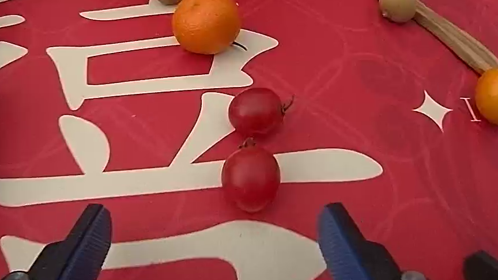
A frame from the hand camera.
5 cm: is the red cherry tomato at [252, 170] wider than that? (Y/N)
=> N
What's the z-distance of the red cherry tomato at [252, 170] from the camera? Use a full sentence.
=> The red cherry tomato at [252, 170] lies at roughly 12.9 cm from the camera.
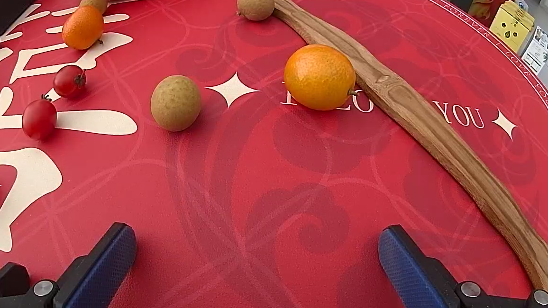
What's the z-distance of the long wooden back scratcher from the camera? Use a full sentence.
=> The long wooden back scratcher lies at roughly 14.9 cm from the camera.
